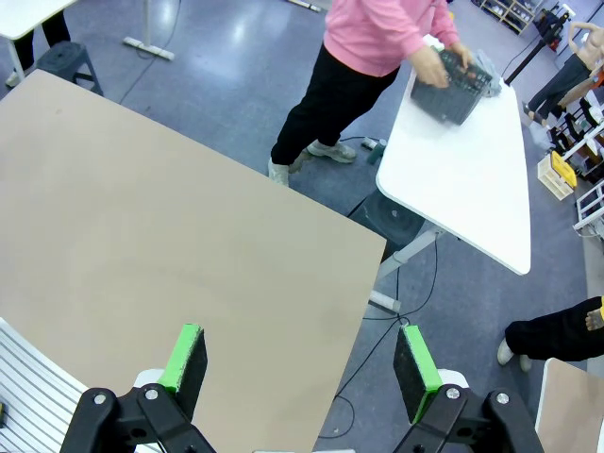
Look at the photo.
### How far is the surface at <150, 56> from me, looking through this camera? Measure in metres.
2.05 m

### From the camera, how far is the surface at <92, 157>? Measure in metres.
0.70 m

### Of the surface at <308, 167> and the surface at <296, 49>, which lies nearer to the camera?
the surface at <308, 167>

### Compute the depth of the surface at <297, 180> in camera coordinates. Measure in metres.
1.91 m

